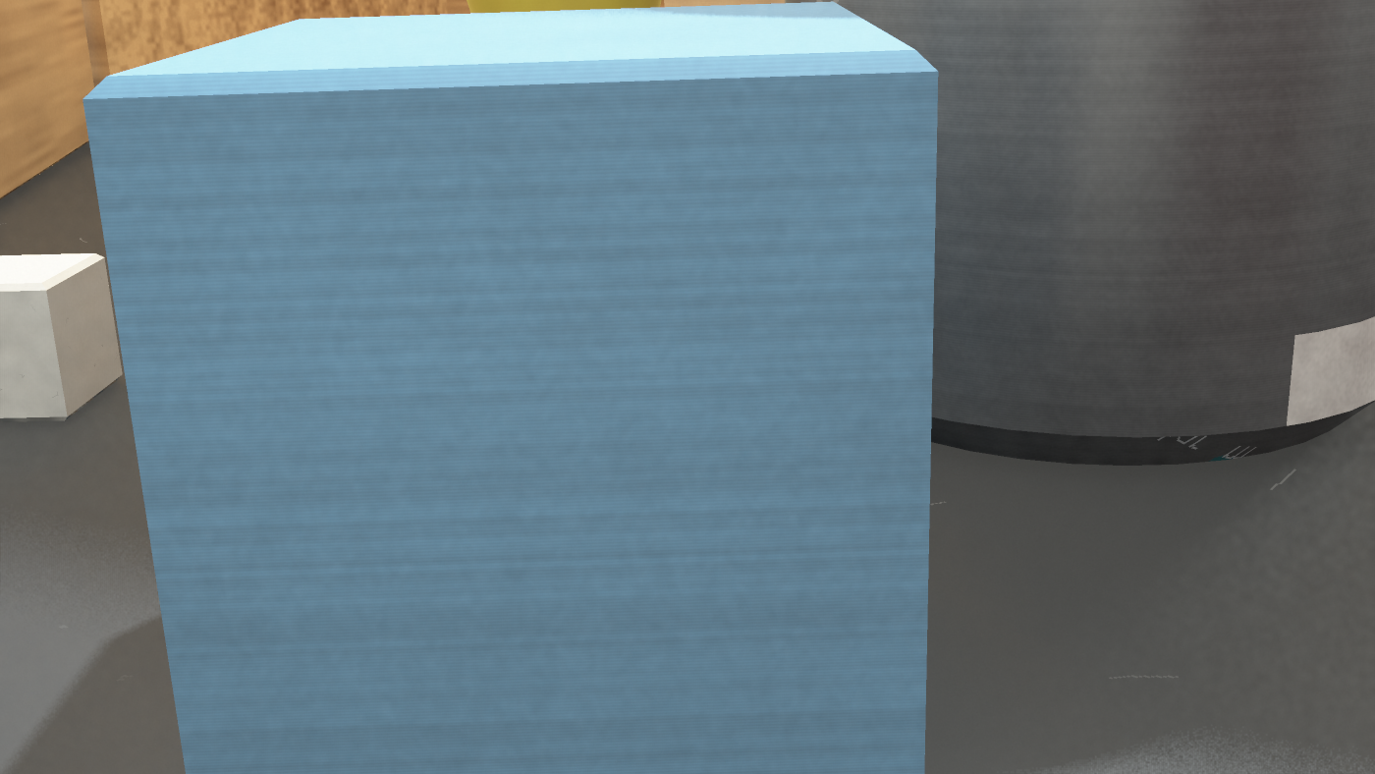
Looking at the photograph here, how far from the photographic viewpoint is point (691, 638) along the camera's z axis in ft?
0.385

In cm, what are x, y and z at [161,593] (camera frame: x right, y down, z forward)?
(-4.1, 1.6, 11.6)

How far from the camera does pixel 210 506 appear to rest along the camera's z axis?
114 mm

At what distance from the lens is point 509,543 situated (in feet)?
0.376

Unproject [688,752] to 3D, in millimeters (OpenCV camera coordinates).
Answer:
(0, 29, 120)

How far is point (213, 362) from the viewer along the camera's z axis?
0.361 feet

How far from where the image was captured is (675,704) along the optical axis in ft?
0.390

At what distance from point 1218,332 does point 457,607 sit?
4.17 inches

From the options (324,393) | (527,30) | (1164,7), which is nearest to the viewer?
(324,393)

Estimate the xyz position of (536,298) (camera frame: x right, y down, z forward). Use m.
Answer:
(-0.011, -0.006, 0.109)

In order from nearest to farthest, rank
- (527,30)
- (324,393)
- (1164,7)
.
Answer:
(324,393) < (527,30) < (1164,7)

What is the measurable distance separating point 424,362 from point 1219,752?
0.074 metres

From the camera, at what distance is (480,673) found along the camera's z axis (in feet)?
0.387

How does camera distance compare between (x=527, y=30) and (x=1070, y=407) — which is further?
(x=1070, y=407)

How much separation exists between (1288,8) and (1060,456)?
0.060 m

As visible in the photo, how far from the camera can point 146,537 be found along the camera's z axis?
179 mm

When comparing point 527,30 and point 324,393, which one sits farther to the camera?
point 527,30

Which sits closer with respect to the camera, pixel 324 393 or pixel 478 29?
pixel 324 393

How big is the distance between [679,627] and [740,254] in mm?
30

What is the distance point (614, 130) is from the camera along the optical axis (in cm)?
10.5

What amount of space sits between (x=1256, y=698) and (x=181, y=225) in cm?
10.0

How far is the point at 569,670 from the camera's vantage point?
4.65 inches

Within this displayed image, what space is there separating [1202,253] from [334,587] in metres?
0.111
